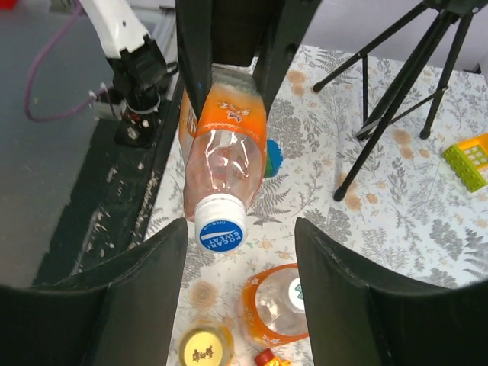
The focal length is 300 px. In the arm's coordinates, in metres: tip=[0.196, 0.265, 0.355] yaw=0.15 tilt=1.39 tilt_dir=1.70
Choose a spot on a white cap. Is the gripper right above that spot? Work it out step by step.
White cap: pixel (221, 232)
Spot straight below the gripper: (238, 238)
Error right in the image ≈ -0.010 m
Error up in the image ≈ 0.002 m
Image right, in the arm's axes = (cos(yaw), sin(yaw)) = (cos(0.15), sin(0.15)) = (0.989, 0.149)
Image up, in the arm's axes = (-sin(yaw), cos(yaw)) = (-0.149, 0.989)
Move = error right × image right + error up × image up = -0.010 × (0.989, 0.149) + 0.002 × (-0.149, 0.989) = (-0.010, 0.000) m
New position = tip + move = (0.196, 0.265) + (-0.010, 0.000) = (0.186, 0.265) m
Length of the move = √((-0.010)² + 0.000²) = 0.010 m
Lined up (within 0.02 m)? 0.010 < 0.02, so yes
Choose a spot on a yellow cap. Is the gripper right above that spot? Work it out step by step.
Yellow cap: pixel (203, 350)
Spot straight below the gripper: (238, 238)
Error right in the image ≈ -0.017 m
Error up in the image ≈ -0.055 m
Image right, in the arm's axes = (cos(yaw), sin(yaw)) = (cos(0.15), sin(0.15)) = (0.989, 0.149)
Image up, in the arm's axes = (-sin(yaw), cos(yaw)) = (-0.149, 0.989)
Move = error right × image right + error up × image up = -0.017 × (0.989, 0.149) + (-0.055) × (-0.149, 0.989) = (-0.009, -0.057) m
New position = tip + move = (0.196, 0.265) + (-0.009, -0.057) = (0.187, 0.208) m
Length of the move = √((-0.009)² + (-0.057)²) = 0.058 m
Lined up (within 0.02 m)? 0.058 ≥ 0.02, so no
